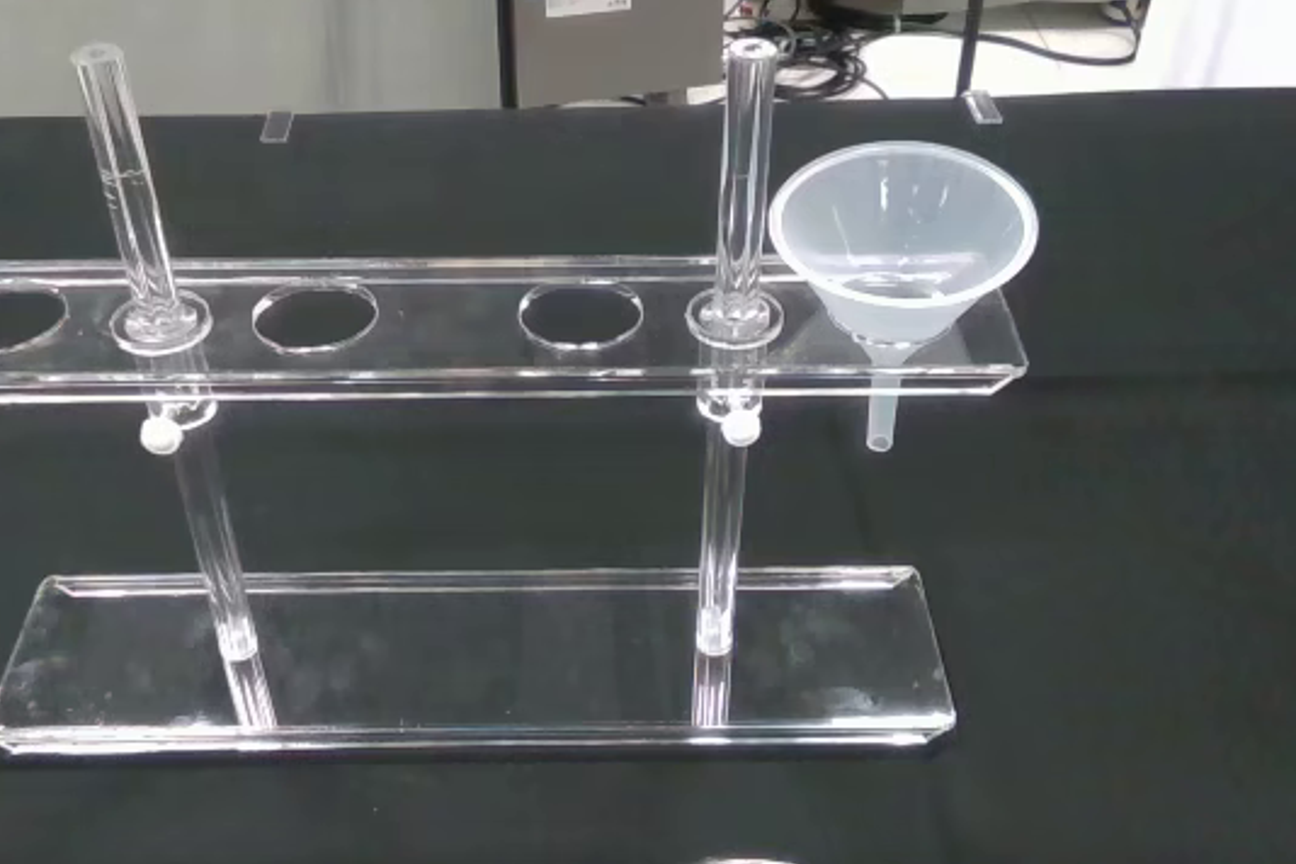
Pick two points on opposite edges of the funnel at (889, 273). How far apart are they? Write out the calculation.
Physical span ≈ 7.7 cm
Edges: (780, 192), (955, 323)
Span in the image = √((955 − 780)² + (323 − 192)²) = 219 px
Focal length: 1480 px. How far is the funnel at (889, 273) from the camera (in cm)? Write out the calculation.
Distance from the camera = focal length × physical span / span in the image = 1480 × 7.7 / 219 = 52.0 cm
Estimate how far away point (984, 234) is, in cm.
52.7
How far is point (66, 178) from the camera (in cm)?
97.2
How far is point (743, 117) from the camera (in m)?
0.48
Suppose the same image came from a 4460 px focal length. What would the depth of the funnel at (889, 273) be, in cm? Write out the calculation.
Distance from the camera = focal length × physical span / span in the image = 4460 × 7.7 / 219 = 156.8 cm
